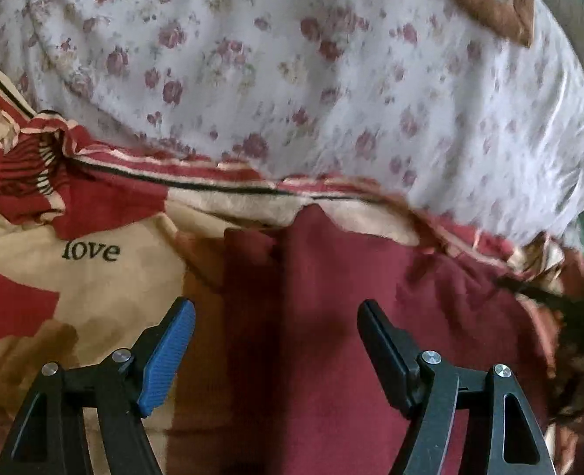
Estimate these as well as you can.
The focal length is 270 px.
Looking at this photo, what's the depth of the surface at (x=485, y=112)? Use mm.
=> 270 mm
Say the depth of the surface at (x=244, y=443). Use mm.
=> 115 mm
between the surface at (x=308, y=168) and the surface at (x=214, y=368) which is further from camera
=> The surface at (x=308, y=168)
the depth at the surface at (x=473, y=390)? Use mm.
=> 61 mm
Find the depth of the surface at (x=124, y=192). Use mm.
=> 197 mm
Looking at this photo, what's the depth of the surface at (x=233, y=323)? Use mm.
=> 158 mm
